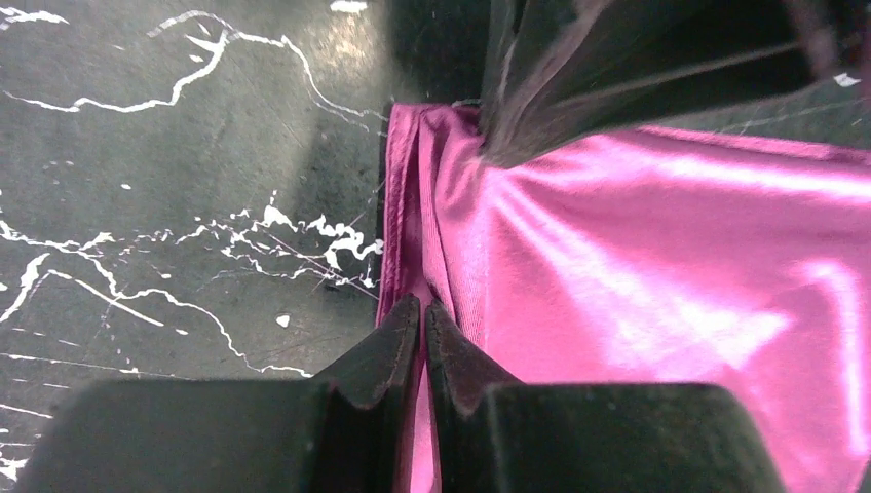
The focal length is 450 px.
is the cloth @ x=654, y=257 left of the jaws No
how far ahead along the gripper direction is the cloth 23 mm
